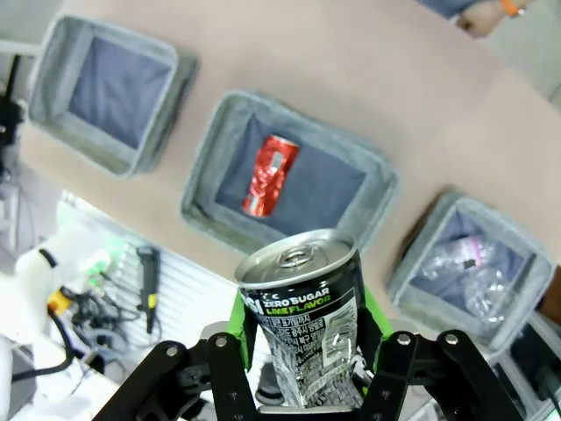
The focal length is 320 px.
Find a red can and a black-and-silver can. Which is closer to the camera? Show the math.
Red can: at (277, 153), depth ~ 46.8 cm
Black-and-silver can: at (301, 284), depth ~ 10.3 cm
Comparison: 10.3 < 46.8
Closer to the camera: black-and-silver can
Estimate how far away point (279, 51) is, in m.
0.468
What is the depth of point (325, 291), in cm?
10.4
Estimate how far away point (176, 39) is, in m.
0.480
